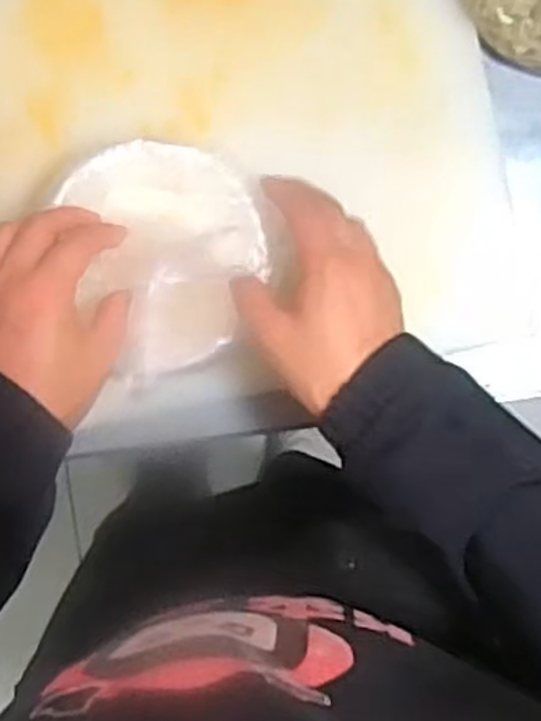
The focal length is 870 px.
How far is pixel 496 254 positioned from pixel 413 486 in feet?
0.79

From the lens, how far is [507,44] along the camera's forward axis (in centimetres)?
57.7

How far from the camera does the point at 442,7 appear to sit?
0.58 m

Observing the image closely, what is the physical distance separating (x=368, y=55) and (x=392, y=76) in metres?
0.02

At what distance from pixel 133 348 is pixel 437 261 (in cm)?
24.3

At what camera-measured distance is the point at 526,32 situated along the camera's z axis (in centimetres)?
56.7

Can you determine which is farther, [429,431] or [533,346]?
[533,346]

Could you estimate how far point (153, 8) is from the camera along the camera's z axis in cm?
58.8

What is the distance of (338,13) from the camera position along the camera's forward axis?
581mm

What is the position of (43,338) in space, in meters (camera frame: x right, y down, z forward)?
(-0.118, -0.012, 0.441)

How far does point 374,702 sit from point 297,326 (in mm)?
212

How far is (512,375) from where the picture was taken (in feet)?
2.09

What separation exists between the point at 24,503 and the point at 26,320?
92 mm

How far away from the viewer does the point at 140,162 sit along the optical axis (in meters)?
0.53

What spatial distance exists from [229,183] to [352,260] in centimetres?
10.0

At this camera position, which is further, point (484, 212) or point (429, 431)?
point (484, 212)

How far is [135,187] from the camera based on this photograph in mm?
535

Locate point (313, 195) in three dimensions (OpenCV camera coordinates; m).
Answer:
(0.025, -0.097, 0.504)

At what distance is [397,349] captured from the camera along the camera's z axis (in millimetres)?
478

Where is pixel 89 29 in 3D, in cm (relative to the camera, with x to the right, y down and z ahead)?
(-12.8, -23.7, 58.9)
